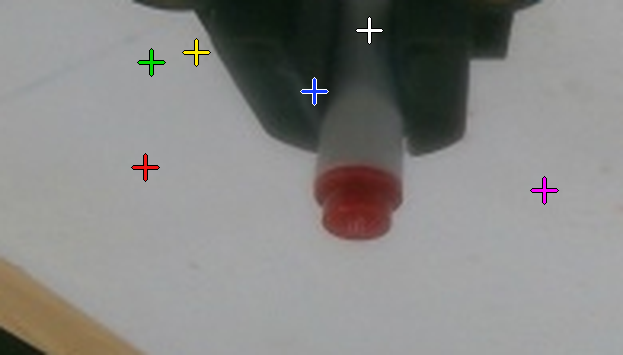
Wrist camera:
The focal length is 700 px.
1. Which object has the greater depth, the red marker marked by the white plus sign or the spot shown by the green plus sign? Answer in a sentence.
Seen from the camera, of the red marker marked by the white plus sign and the spot shown by the green plus sign the further one is the spot shown by the green plus sign.
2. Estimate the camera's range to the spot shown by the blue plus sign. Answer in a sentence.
From where the picture was taken, the spot shown by the blue plus sign is about 0.089 m away.
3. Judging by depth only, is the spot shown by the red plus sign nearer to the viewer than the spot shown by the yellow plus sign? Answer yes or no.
no
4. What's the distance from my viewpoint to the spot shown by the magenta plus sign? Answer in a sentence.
The z-distance from the camera to the spot shown by the magenta plus sign is 0.251 m.
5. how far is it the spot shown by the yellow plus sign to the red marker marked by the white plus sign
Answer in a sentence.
The estimated distance from the red marker marked by the white plus sign to the spot shown by the yellow plus sign is 0.147 m.
